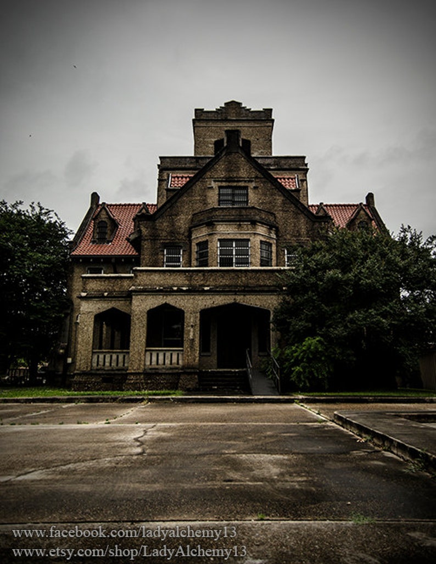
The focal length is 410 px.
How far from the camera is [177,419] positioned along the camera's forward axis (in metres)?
9.89

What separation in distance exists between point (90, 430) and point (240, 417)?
3715 mm

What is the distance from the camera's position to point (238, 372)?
2020 cm

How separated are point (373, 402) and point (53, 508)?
42.5ft

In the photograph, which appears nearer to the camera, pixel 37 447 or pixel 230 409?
pixel 37 447

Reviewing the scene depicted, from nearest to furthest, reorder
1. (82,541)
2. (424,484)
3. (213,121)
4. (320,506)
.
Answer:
(82,541) < (320,506) < (424,484) < (213,121)

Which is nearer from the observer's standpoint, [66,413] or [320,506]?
[320,506]

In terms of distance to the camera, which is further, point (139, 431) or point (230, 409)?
point (230, 409)

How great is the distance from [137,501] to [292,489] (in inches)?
59.2

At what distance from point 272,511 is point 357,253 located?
645 inches

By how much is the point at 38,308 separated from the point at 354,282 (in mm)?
20134

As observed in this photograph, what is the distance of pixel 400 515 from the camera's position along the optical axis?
3359mm

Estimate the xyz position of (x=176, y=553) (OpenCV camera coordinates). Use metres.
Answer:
(-0.27, 1.79, 2.72)

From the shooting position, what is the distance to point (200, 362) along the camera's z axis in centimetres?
2231

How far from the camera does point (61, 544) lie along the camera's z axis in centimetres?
287

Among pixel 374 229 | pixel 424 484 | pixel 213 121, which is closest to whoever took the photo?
pixel 424 484

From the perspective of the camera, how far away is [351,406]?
41.9 ft

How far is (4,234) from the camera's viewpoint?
27.9 metres

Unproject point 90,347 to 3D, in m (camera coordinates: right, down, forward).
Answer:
(-6.48, 3.33, 21.09)

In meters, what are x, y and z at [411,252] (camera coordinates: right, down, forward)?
(8.77, -1.34, 18.73)

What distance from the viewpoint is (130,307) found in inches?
856

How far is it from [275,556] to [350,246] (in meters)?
17.5

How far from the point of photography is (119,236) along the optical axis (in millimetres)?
30094
